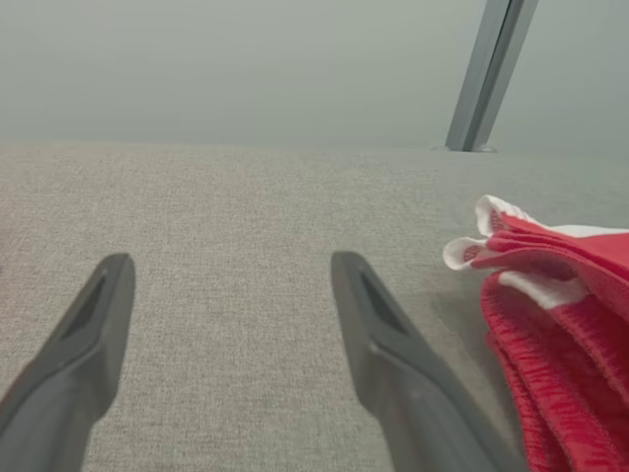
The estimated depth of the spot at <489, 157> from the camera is 434 millimetres.
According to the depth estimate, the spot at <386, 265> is 275 millimetres from the camera.
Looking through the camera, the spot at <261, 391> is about 200 millimetres away.
